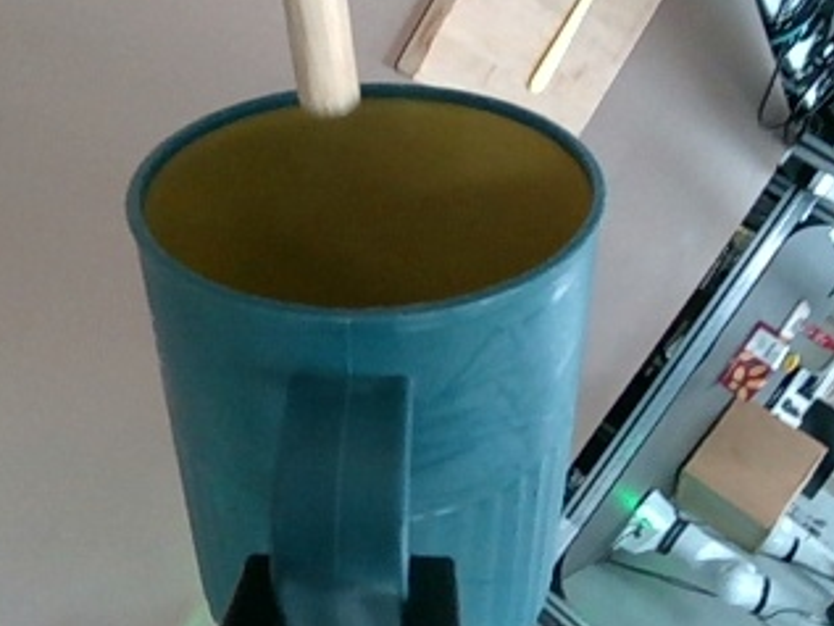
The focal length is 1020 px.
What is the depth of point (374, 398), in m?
0.142
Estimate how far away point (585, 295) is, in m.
0.165
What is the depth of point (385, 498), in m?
0.131
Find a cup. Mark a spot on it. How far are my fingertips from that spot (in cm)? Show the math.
Where the fingertips would meet: pixel (346, 612), depth ≈ 16.4 cm
Cup: pixel (369, 274), depth ≈ 21.5 cm
Forward = object depth − fingertip depth = 21.5 − 16.4 = 5.1 cm
Right of the fingertips ≈ 0.2 cm
Down from the fingertips ≈ -5.2 cm
Straight-line distance = √(forward² + right² + down²) = √(5.1² + 0.2² + (-5.2)²) = 7.3 cm
